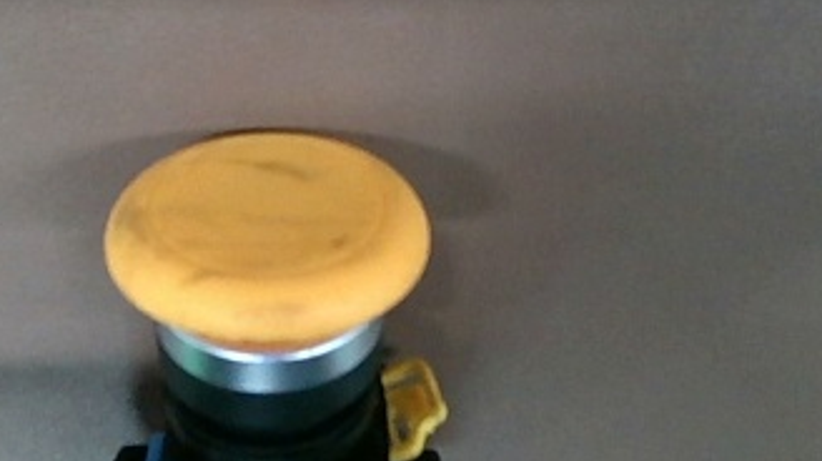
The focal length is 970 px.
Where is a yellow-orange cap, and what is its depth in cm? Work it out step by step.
Location: (256, 239)
Opposite edges: (106, 243), (429, 243)
Span in pixels = 429 - 106 = 323 px
Physical span ≈ 3.8 cm
Depth = focal length × physical span / span in pixels = 970 × 3.8 / 323 = 11.4 cm
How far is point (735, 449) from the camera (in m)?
0.162
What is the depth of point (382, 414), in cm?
13.2
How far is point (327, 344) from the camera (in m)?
0.115
